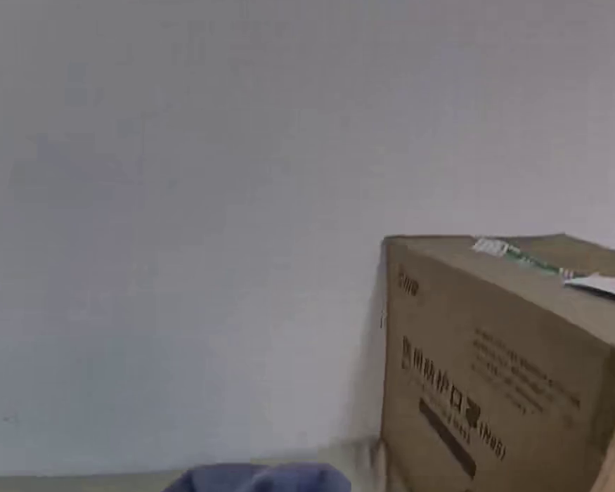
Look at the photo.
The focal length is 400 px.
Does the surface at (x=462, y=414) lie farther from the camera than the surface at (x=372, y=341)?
nope
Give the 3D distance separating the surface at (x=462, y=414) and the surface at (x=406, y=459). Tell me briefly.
The distance is about 27.5 cm.
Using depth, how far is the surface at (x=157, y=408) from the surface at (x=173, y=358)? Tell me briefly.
It's about 13.3 cm.
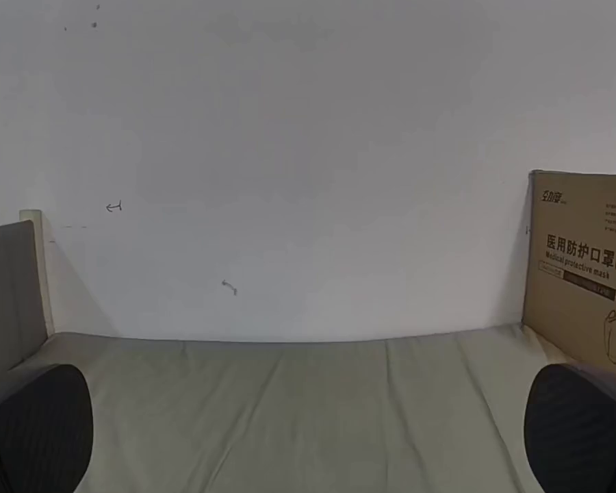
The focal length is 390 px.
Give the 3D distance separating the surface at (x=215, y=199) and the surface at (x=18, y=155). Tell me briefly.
The distance is about 66.4 cm.
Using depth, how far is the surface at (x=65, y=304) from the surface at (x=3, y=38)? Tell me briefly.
It's about 89.5 cm.
